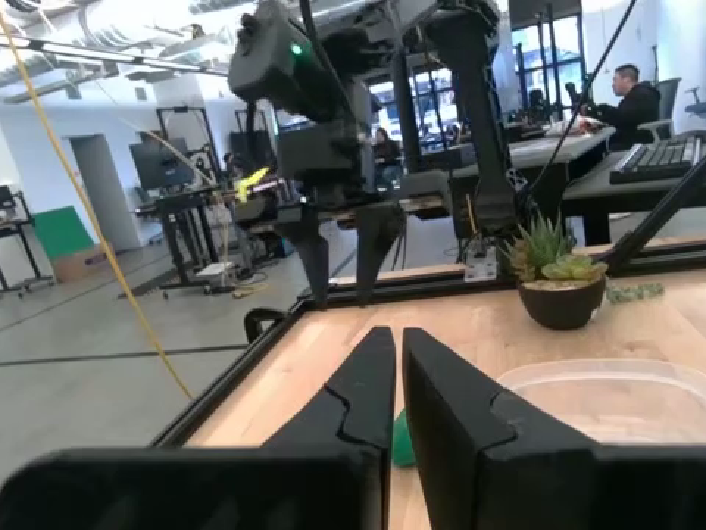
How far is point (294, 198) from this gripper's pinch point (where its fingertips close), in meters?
0.306

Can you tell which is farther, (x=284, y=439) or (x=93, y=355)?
(x=93, y=355)

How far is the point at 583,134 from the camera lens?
127.0 centimetres

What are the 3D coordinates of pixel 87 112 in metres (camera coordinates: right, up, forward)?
(-3.104, 1.780, 5.563)

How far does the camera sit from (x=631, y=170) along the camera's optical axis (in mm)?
975

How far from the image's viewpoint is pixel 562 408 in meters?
0.393

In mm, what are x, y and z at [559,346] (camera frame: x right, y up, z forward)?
(234, -93, 535)

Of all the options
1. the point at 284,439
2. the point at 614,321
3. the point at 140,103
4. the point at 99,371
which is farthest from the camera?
the point at 140,103

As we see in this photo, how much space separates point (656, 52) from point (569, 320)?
14.920 ft

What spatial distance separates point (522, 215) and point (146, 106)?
5912mm

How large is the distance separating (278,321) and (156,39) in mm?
5323

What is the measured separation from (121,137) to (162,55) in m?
1.132

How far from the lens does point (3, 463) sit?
2.301m

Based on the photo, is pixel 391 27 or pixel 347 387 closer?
pixel 347 387

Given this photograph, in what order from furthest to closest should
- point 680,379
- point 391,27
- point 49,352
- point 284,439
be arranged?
point 49,352 > point 391,27 > point 680,379 > point 284,439

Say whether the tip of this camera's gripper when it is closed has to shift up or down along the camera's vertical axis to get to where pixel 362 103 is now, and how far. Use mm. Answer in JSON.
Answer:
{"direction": "up", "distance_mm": 157}

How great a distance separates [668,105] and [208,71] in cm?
462.4

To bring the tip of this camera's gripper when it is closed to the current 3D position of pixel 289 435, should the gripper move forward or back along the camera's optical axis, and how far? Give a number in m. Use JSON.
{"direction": "back", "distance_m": 0.048}

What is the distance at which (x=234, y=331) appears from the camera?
3.434 metres

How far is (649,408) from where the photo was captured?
0.366m

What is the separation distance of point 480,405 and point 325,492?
3.9cm

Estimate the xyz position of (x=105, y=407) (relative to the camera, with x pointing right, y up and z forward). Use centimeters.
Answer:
(-140.6, -80.5, 268.4)

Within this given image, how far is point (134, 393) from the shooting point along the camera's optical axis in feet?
9.111

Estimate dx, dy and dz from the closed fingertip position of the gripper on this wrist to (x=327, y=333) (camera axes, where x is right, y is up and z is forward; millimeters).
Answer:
(-50, -83, 612)

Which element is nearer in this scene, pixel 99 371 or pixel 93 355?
pixel 99 371

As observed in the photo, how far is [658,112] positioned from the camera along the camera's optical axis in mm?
3460

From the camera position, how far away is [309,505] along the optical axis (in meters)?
0.036
